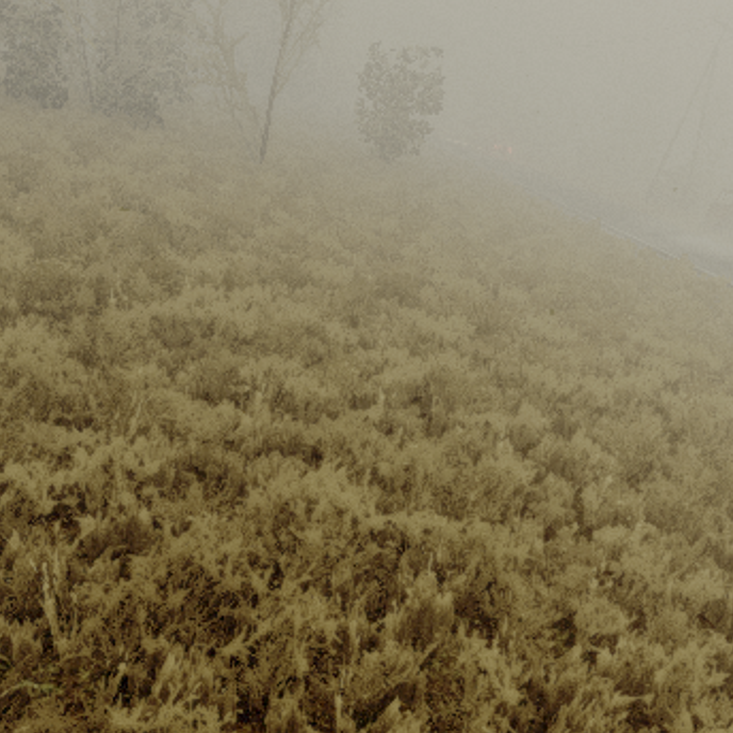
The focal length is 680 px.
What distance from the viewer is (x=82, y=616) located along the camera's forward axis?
4.36m

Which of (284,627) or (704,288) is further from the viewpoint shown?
(704,288)

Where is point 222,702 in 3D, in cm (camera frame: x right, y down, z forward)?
(-68, 165, 369)

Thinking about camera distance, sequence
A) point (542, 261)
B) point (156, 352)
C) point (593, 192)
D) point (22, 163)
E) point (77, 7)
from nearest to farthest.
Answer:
point (156, 352)
point (22, 163)
point (542, 261)
point (77, 7)
point (593, 192)

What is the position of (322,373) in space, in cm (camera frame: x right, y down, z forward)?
(-39, 5, 699)

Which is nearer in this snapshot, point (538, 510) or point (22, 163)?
point (538, 510)

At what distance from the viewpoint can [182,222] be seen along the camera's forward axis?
11201mm

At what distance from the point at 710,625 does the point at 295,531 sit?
3364 mm

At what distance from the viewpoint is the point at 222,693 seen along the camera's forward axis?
3912 mm

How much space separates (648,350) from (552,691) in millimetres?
7915

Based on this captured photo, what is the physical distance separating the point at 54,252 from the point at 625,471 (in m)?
7.60

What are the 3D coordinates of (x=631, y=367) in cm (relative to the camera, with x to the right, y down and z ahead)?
(398, 1, 973)

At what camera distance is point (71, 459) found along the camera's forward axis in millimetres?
5177

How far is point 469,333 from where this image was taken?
9353 millimetres

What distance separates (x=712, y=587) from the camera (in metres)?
4.99

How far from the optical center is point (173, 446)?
5.65 meters

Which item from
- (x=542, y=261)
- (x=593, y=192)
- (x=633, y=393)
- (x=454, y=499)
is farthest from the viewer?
(x=593, y=192)

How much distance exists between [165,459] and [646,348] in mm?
8985

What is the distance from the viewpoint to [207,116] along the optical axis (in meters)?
27.9

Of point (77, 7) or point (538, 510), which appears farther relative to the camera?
point (77, 7)

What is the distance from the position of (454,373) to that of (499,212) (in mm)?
14748

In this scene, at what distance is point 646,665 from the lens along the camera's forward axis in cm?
428
